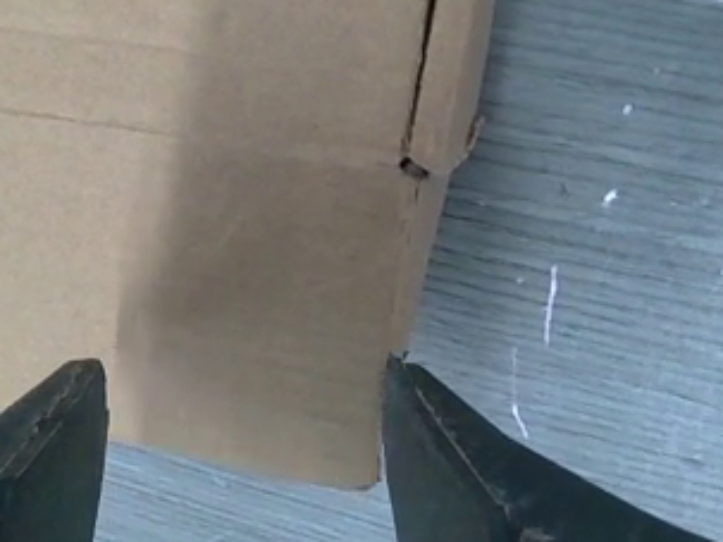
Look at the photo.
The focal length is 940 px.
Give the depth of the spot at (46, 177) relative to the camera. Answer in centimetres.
Estimated at 13.2 cm.

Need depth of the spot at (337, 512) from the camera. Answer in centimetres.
The camera is 22.0 cm from the spot at (337, 512).

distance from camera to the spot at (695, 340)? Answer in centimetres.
About 19.8 cm from the camera.

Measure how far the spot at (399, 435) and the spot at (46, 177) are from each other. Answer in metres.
~0.063 m

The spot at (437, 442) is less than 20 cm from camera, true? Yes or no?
yes

